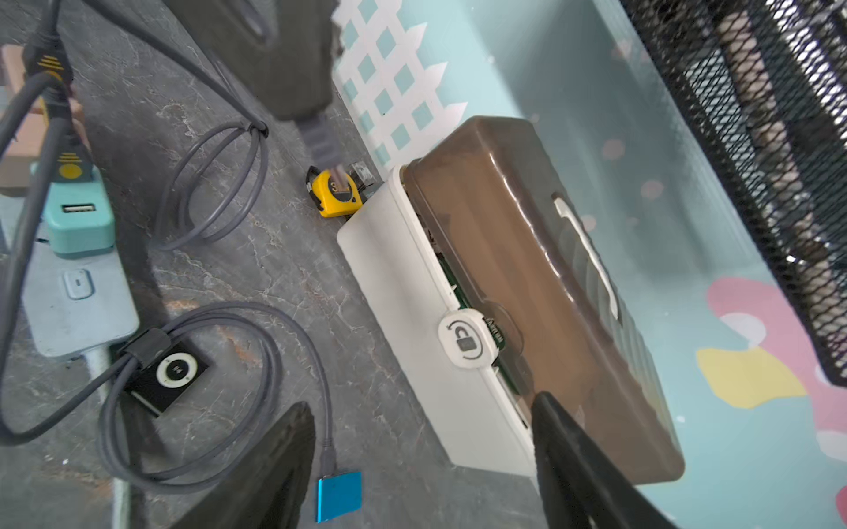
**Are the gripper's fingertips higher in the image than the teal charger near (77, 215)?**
No.

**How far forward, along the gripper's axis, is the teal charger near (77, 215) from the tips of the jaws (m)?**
0.094 m.

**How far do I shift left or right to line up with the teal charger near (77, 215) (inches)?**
Left by 7.6 in.

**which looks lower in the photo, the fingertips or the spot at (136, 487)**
The spot at (136, 487).

